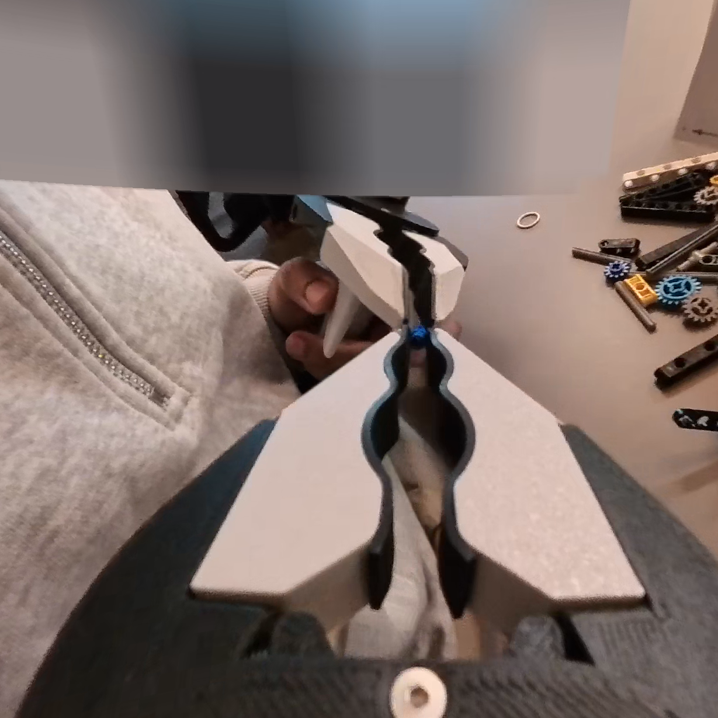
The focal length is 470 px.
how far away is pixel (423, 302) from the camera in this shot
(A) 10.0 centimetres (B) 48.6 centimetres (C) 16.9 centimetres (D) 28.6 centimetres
C
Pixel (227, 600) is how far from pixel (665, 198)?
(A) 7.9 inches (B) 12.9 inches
B
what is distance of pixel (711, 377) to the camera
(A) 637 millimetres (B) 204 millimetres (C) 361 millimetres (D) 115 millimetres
B
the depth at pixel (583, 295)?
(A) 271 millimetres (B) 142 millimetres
A
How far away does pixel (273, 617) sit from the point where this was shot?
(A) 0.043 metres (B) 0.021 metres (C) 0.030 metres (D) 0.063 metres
D
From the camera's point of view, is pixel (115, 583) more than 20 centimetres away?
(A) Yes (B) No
B
